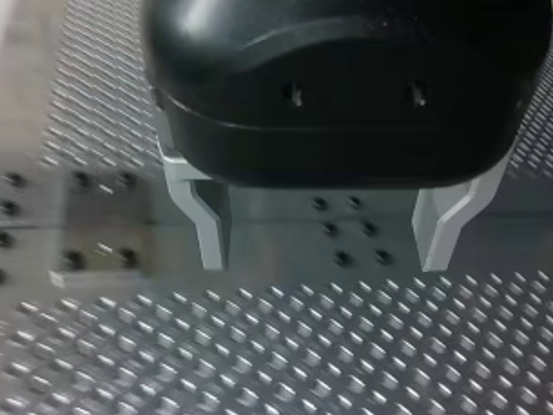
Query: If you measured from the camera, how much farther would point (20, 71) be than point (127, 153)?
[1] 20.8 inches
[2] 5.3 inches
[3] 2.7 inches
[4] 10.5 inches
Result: [3] 2.7 inches
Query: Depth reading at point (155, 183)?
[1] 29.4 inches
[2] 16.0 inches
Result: [2] 16.0 inches
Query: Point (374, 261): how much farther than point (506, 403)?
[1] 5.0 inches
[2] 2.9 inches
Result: [2] 2.9 inches
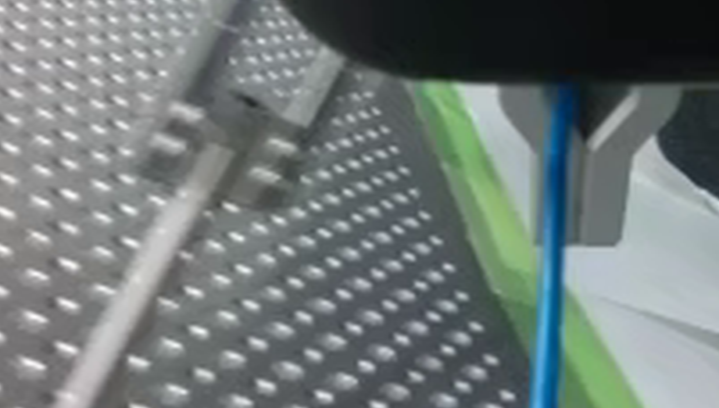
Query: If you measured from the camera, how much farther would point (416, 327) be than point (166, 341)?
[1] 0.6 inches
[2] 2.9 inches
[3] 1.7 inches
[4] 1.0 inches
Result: [2] 2.9 inches
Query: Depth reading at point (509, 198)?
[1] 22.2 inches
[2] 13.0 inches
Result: [1] 22.2 inches
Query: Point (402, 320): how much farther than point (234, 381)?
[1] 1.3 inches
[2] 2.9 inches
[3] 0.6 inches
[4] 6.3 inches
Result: [2] 2.9 inches
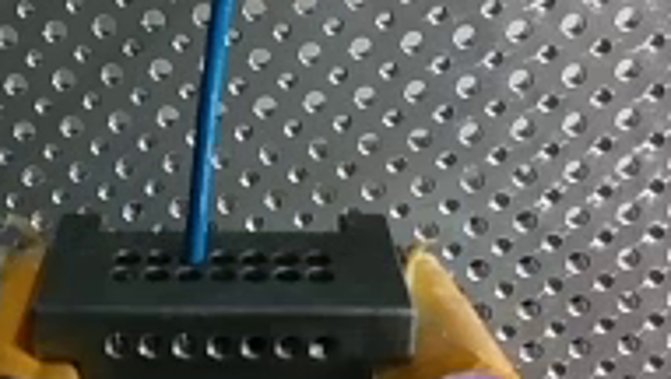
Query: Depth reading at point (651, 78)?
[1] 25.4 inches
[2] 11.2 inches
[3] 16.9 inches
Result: [3] 16.9 inches
